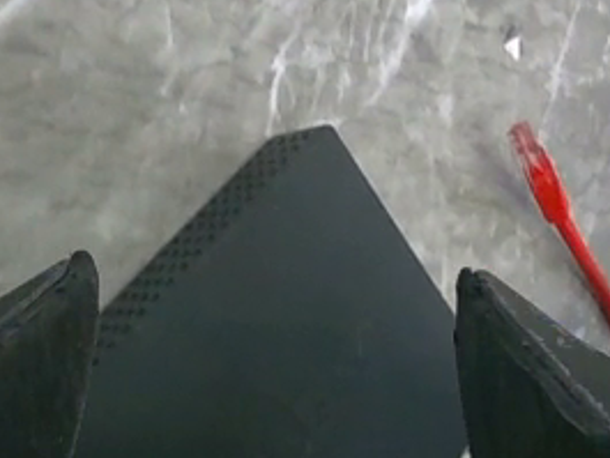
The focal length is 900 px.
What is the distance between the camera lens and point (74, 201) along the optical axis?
0.21 meters

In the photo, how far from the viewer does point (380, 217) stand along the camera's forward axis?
0.24 metres

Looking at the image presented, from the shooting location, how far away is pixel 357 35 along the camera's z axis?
0.28 metres

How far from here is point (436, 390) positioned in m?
0.25

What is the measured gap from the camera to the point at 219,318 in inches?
8.17

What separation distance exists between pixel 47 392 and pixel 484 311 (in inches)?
2.46

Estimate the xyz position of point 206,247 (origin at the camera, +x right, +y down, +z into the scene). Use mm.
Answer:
(-23, 4, 209)

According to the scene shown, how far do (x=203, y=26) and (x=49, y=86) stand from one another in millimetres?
48

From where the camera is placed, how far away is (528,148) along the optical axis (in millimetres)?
322

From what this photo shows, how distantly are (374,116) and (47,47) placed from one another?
0.11 meters

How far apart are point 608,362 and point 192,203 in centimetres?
14.7

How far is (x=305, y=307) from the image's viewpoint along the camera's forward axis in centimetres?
22.4

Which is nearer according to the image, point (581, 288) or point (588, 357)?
point (588, 357)

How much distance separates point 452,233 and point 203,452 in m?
0.13

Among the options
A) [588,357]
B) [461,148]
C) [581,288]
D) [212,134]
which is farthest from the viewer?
[581,288]

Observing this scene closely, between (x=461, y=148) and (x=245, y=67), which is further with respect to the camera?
(x=461, y=148)

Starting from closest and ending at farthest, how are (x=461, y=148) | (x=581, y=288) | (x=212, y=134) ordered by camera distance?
(x=212, y=134) → (x=461, y=148) → (x=581, y=288)

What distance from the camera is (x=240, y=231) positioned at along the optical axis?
213 millimetres

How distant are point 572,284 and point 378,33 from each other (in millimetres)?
127

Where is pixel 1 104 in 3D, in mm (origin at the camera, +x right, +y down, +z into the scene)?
(-69, -28, 202)

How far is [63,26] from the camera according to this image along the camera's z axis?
0.698 ft

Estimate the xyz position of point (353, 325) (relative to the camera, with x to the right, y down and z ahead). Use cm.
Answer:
(1.2, 2.5, 23.4)

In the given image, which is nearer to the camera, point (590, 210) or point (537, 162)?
point (537, 162)
